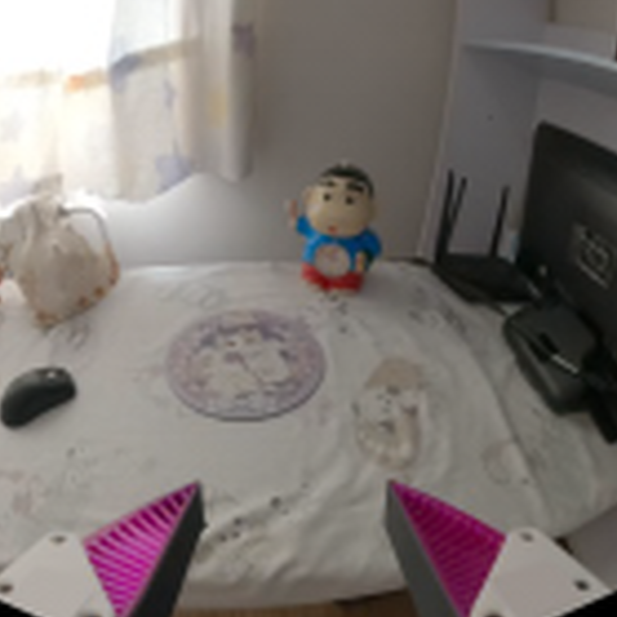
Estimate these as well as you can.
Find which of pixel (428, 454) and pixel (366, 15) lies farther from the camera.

The more distant is pixel (366, 15).

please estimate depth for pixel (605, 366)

It's about 46.9 centimeters away.

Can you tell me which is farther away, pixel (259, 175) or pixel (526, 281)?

Probably pixel (259, 175).

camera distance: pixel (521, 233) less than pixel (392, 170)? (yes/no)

yes

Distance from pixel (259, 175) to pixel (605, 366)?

Approximately 82.2 centimeters.

